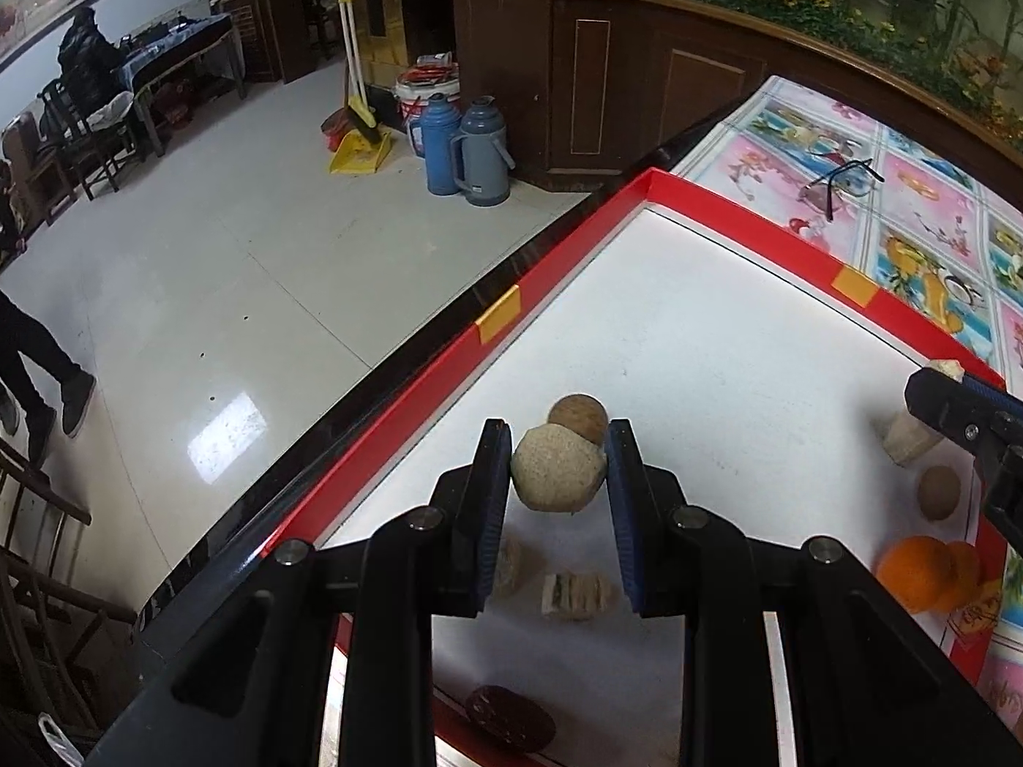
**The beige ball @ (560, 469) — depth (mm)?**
roughly 117 millimeters

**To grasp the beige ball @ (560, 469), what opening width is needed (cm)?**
roughly 2.5 centimeters

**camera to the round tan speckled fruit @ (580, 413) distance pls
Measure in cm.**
roughly 15.1 centimeters

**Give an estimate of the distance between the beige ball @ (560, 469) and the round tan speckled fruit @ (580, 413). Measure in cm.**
roughly 3.6 centimeters

